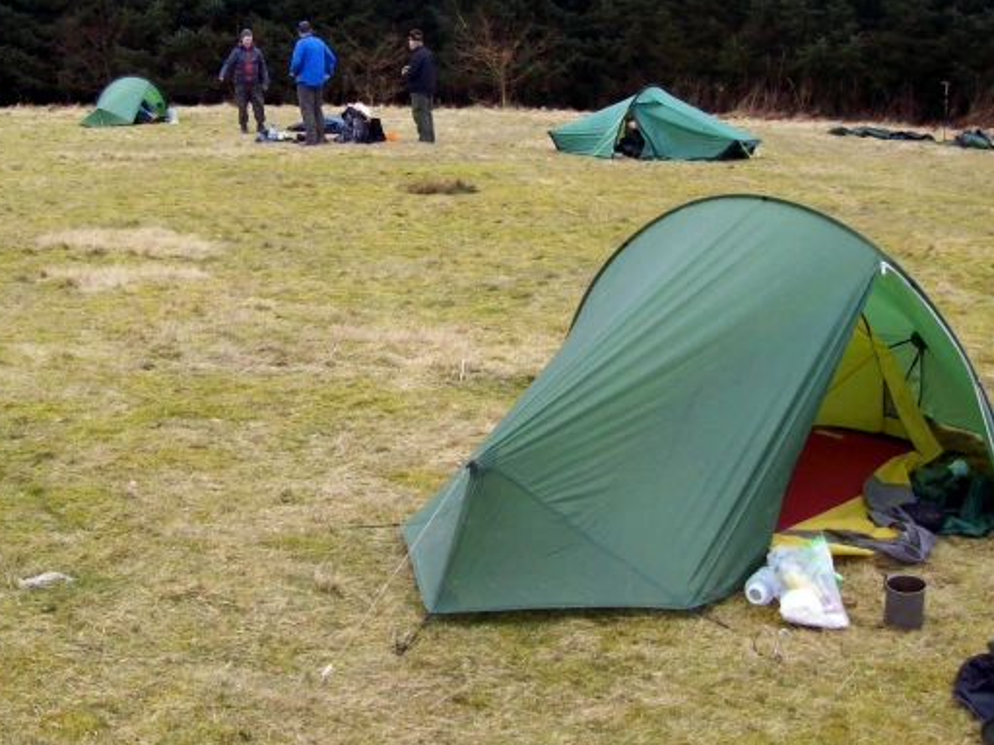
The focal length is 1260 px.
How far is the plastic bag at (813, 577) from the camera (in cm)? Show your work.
Endpoints: (799, 541), (821, 629)
Actual size ≈ 30.0 cm
Size in pixels = √((821 − 799)² + (629 − 541)²) = 91 px
Distance from the camera = focal length × actual size ÷ size in pixels = 1260 × 30.0 ÷ 91 = 415.4 cm
